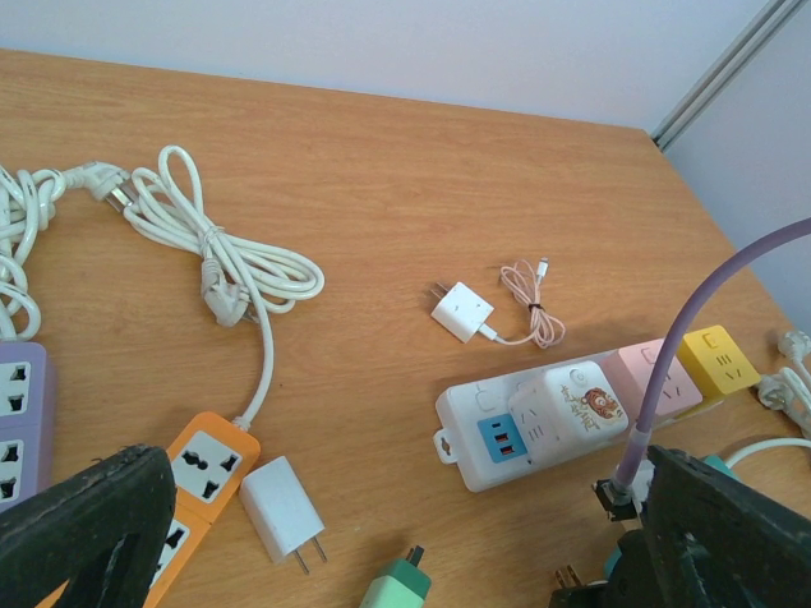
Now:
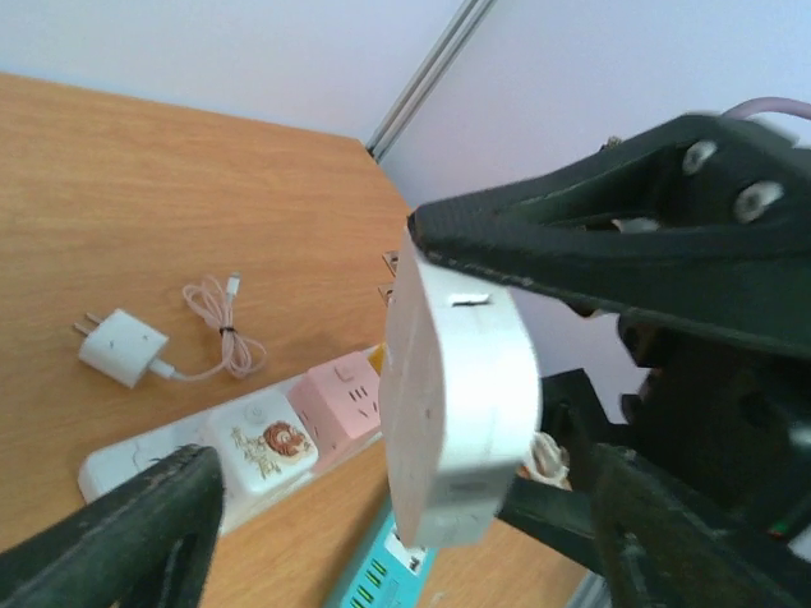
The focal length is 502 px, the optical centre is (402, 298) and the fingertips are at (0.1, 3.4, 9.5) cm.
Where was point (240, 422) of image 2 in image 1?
[568, 382]
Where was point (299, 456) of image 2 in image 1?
[613, 420]
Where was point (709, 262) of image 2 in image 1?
out of view
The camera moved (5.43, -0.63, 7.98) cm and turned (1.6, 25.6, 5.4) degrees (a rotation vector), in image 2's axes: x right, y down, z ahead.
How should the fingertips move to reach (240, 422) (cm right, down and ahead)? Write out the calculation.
In image 1: (568, 382)
Lens distortion: small
Corrected for the turn = (568, 382) rotated by (-1.6, -25.6, -5.4) degrees = (346, 388)
Shift in x = 346 - 240 = 106 px
Pixels from centre = 346 - 402 = -56 px
Depth = (focal length * move right - pixels from centre * move ahead) / shift = (502 * 5.43 - (-56) * 7.98) / 106 = (2725.86 - (-446.88)) / 106 = 3172.74 / 106 = 29.9 cm
Right of the camera = (x - centre x) * depth / focal length = (240 - 402) * 29.9 / 502 = -9.6 cm
Down from the camera = (y - centre y) * depth / focal length = (422 - 298) * 29.9 / 502 = 7.4 cm
From the fingertips = (right, down, depth) - fingertips = (-9.6, 7.4, 29.9) - (0.1, 3.4, 9.5) = (-9.7, 4.0, 20.4) cm
Between the fingers? no
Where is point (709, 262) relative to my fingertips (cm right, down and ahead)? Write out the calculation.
In image 1: out of view, so can't triangulate
Estimated depth: about 8.2 cm
Right of the camera = (x - centre x) * depth / focal length = (709 - 402) * 8.2 / 502 = 5.0 cm
Down from the camera = (y - centre y) * depth / focal length = (262 - 298) * 8.2 / 502 = -0.6 cm
From the fingertips = (right, down, depth) - fingertips = (5.0, -0.6, 8.2) - (0.1, 3.4, 9.5) = (4.9, -4.0, -1.3) cm
Between the fingers? no
